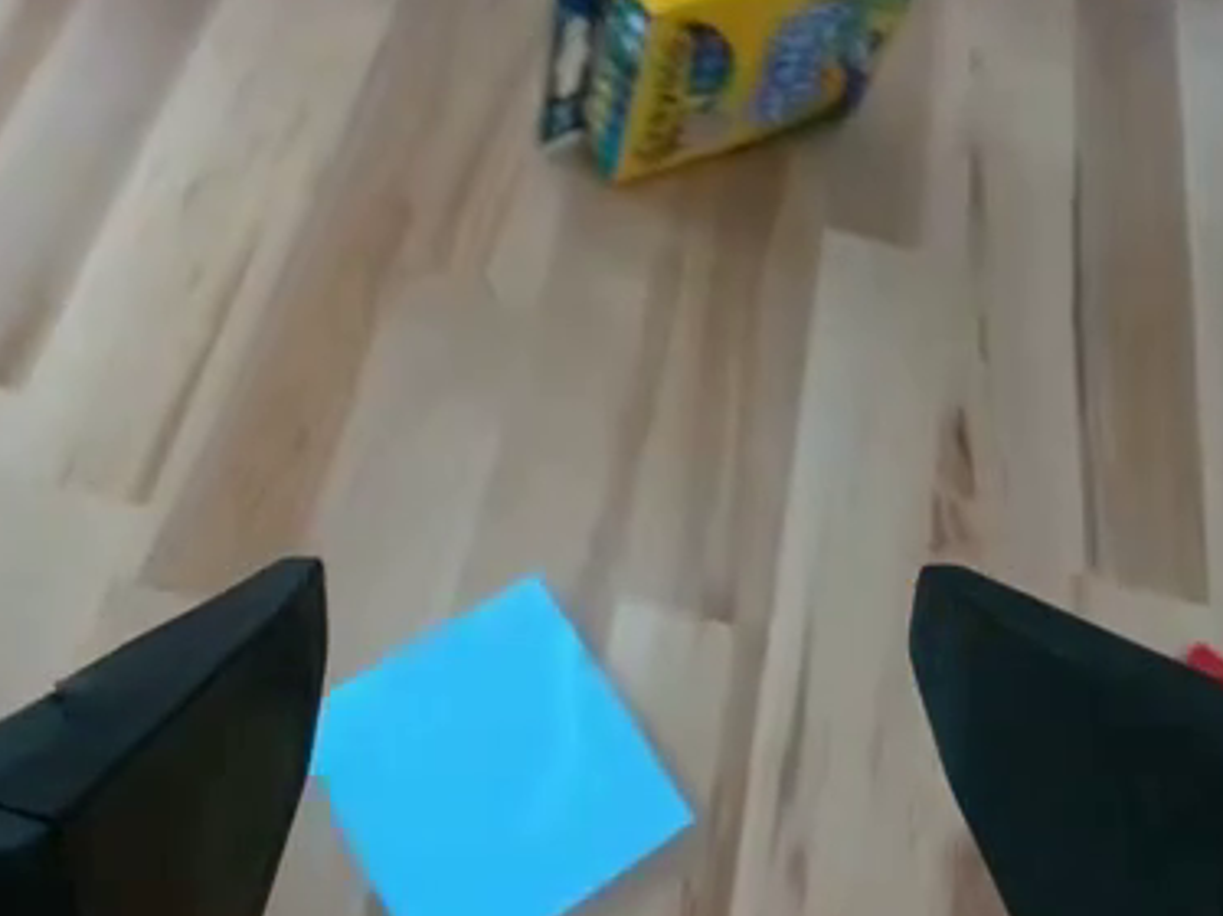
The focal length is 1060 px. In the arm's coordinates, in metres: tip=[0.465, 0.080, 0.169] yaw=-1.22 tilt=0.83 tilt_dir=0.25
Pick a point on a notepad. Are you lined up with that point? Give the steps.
Notepad: at (501, 773)
Going straight down, the gripper lands at: (519, 825)
Error right in the picture: about -0.004 m
Error up in the picture: about 0.012 m
Picture right, in the arm's axes = (cos(yaw), sin(yaw)) = (cos(-1.22), sin(-1.22)) = (0.344, -0.939)
Picture up, in the arm's axes = (-sin(yaw), cos(yaw)) = (0.939, 0.344)
Move = error right * picture right + error up * picture up = -0.004 * (0.344, -0.939) + 0.012 * (0.939, 0.344) = (0.010, 0.008) m
Target = tip + move = (0.465, 0.080) + (0.010, 0.008) = (0.475, 0.088) m
Length of the move = sqrt(0.010^2 + 0.008^2) = 0.013 m
Lined up (within 0.02 m)? 0.013 < 0.02, so yes
